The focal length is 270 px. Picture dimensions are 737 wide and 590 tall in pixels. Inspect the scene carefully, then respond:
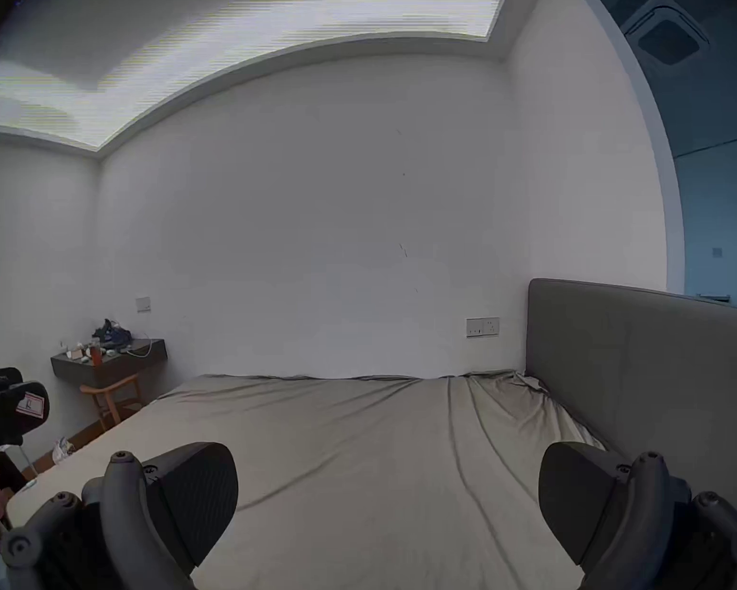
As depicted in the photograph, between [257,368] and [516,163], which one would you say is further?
[257,368]

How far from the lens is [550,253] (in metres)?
1.085

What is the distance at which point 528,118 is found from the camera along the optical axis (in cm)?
108.3

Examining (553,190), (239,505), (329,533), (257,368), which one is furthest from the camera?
(257,368)

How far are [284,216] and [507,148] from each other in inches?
48.73

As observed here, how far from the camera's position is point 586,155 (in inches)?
28.01

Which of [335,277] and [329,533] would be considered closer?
[329,533]

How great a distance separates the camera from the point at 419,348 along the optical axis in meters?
1.350

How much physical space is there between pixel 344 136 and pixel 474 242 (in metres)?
0.869

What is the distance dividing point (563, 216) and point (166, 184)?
2272 mm

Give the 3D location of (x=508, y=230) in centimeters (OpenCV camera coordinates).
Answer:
(70.7, -34.0, 124.3)

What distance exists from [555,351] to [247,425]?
1316 millimetres

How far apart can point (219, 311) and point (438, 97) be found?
172.0 cm

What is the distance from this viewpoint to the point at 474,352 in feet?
4.336

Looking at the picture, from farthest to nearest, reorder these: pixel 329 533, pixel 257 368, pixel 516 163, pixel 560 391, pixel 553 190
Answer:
pixel 257 368, pixel 516 163, pixel 553 190, pixel 560 391, pixel 329 533

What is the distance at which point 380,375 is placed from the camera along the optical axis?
1.384 metres

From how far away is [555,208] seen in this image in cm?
99.8

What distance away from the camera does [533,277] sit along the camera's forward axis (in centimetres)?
124.8

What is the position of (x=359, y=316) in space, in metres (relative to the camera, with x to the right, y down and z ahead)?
(-0.044, 0.107, 1.366)

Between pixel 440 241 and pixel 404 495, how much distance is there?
3.600ft

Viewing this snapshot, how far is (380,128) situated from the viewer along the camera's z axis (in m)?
1.262

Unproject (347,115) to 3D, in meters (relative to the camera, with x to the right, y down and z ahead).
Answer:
(-0.129, -0.969, 1.272)

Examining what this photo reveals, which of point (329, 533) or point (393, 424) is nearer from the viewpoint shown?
point (329, 533)
